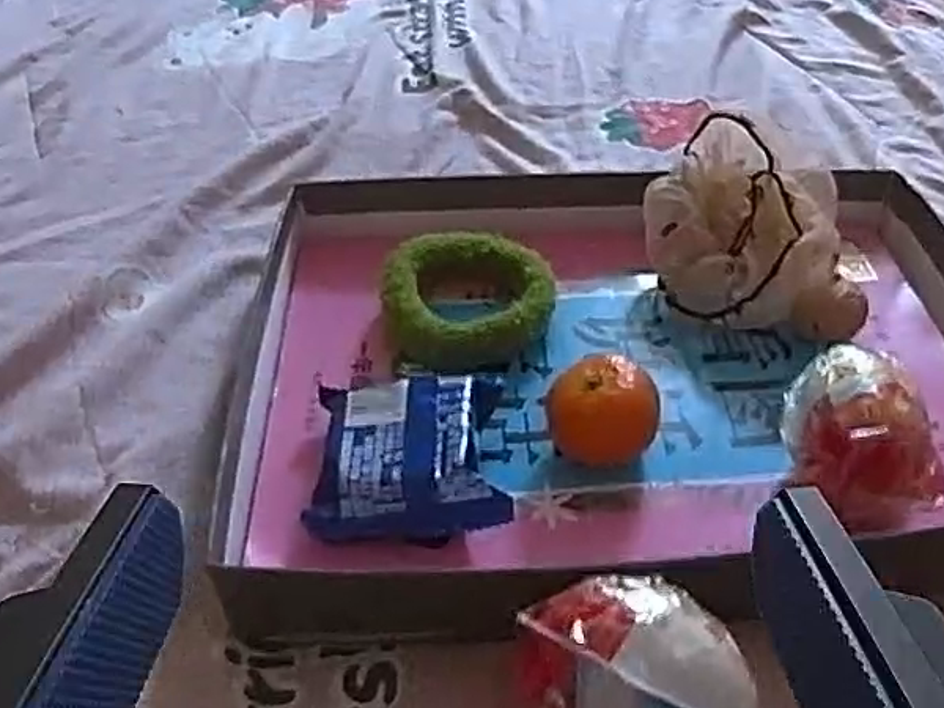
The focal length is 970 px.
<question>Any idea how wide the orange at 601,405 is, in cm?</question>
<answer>4.0</answer>
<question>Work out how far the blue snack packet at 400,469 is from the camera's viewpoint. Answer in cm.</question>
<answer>30.8</answer>
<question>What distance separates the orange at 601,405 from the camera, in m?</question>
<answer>0.326</answer>
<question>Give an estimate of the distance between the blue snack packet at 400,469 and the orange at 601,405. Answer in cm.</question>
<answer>7.2</answer>
